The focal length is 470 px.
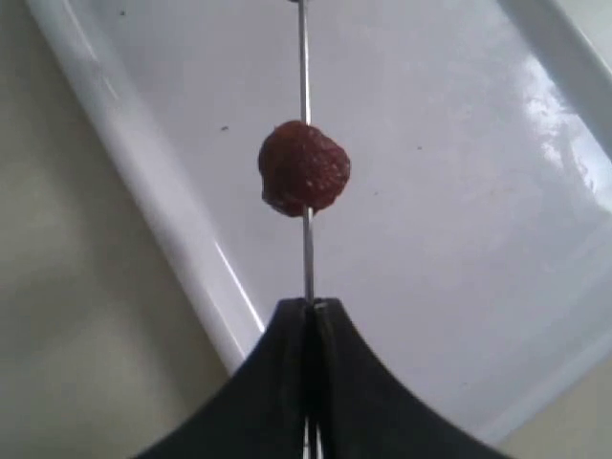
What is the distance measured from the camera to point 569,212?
19.0 centimetres

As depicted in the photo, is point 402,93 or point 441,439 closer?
point 441,439

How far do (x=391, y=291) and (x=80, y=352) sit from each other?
10.5 centimetres

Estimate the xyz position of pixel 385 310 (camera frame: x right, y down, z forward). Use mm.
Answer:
(29, 36, 167)

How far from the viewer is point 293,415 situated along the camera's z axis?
0.069m

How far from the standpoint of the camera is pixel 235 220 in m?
0.166

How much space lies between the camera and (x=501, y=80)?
200mm

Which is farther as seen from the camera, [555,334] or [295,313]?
[555,334]

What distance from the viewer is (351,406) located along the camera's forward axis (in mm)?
72

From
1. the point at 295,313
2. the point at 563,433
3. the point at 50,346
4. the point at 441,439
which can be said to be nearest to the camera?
the point at 441,439

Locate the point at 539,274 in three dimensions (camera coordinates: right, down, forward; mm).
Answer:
(90, 26, 182)

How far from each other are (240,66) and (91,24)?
5.6cm

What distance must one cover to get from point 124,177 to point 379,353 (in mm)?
106

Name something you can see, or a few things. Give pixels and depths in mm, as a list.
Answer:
- tray (449,249): 177 mm

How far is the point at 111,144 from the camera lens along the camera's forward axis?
6.36 inches

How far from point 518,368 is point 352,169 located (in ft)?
0.307

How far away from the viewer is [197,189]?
0.166 m

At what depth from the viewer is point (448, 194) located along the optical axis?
0.183 meters
